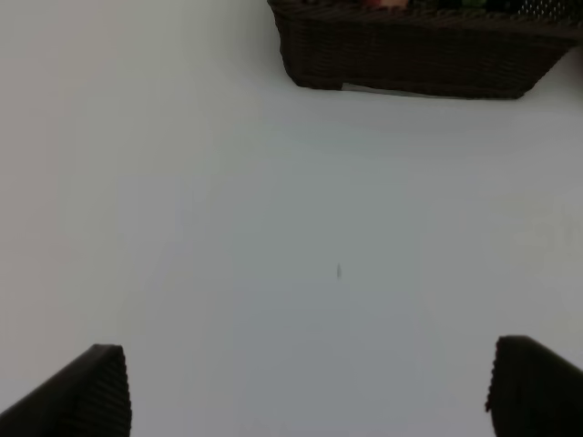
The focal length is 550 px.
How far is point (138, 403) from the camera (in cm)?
35.5
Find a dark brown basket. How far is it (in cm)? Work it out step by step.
Location: (419, 55)
Edge pixels: (280, 49), (570, 49)
Size in the image = 570 - 280 = 290 px
Actual size ≈ 24.4 cm
Distance = focal length · actual size / size in the image = 550 · 24.4 / 290 = 46.3 cm
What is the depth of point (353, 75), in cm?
50.5
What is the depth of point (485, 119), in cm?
51.7
